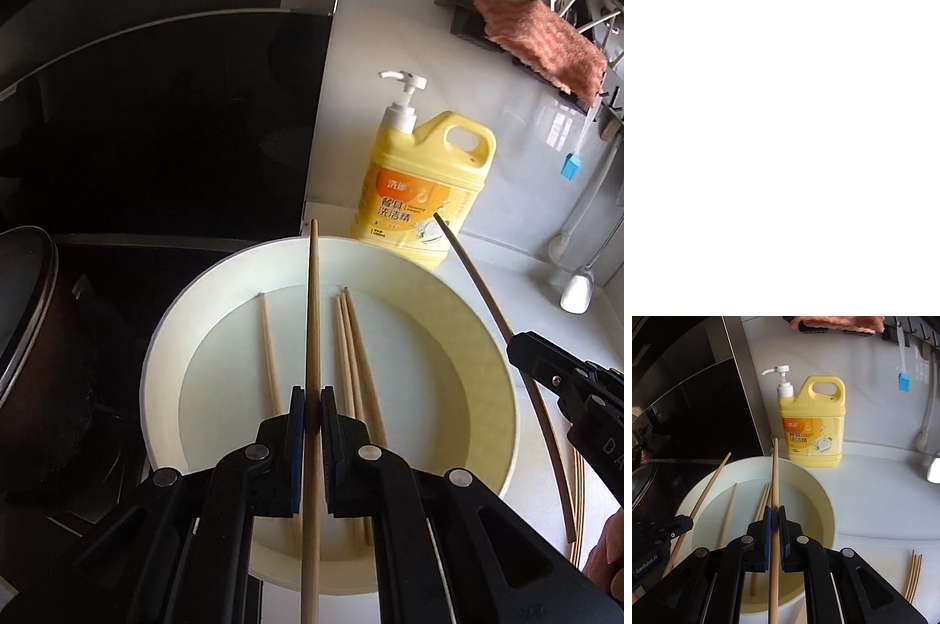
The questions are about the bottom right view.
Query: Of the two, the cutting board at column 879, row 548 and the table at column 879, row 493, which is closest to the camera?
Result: the cutting board
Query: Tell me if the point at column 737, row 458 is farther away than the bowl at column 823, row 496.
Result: yes
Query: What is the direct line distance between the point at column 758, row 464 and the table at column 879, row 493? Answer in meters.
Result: 0.282m
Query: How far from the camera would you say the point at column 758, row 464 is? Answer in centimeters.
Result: 30.8cm
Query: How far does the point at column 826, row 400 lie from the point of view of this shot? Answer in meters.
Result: 0.249m
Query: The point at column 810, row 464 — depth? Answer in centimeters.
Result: 35.9cm
